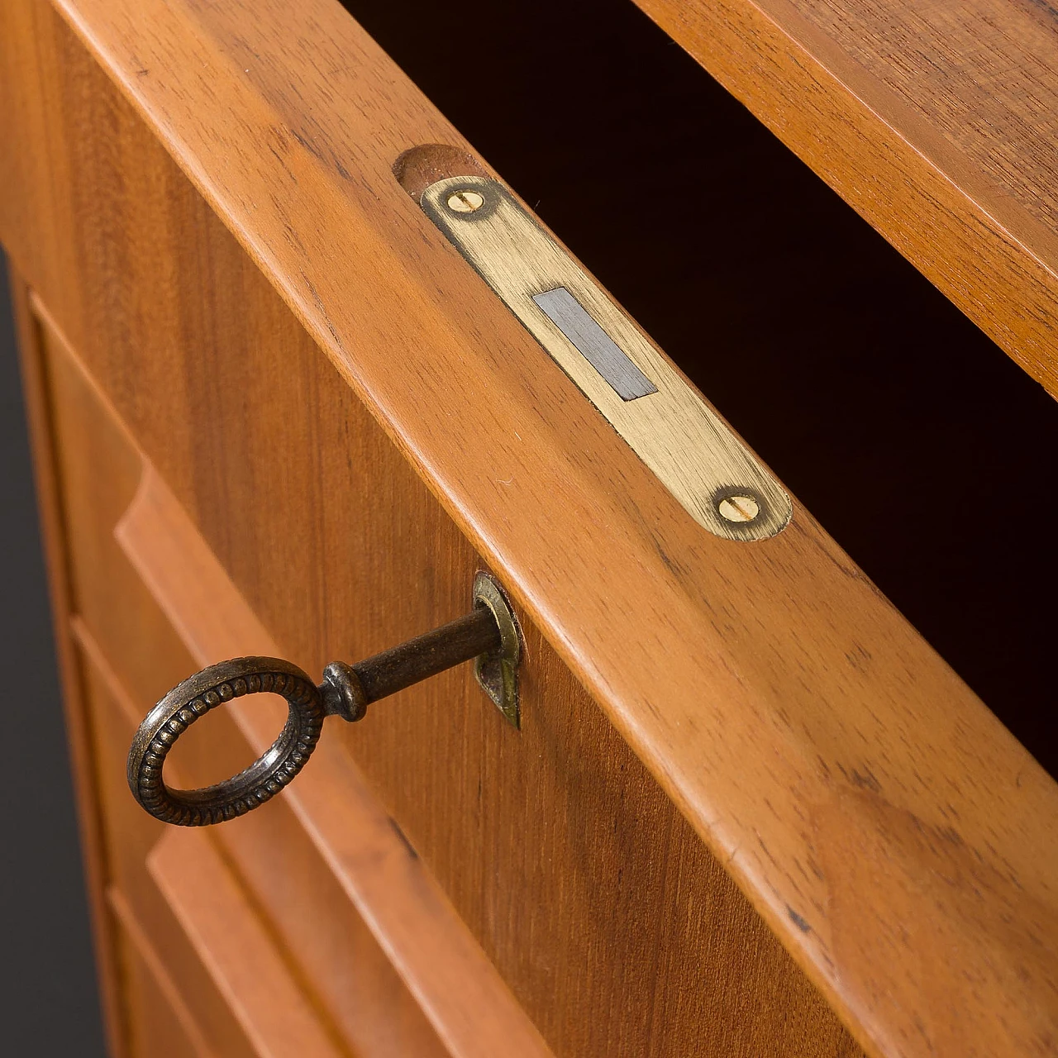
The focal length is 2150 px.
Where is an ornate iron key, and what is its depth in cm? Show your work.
Pixel: (314, 703)
Edges: (131, 780), (517, 627)
Size in the image = √((517 - 131)² + (780 - 627)²) = 415 px
Physical size ≈ 4.7 cm
Distance = focal length · physical size / size in the image = 2150 · 4.7 / 415 = 24.3 cm
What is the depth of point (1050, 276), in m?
0.245
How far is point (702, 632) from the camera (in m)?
0.224
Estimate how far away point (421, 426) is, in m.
0.240
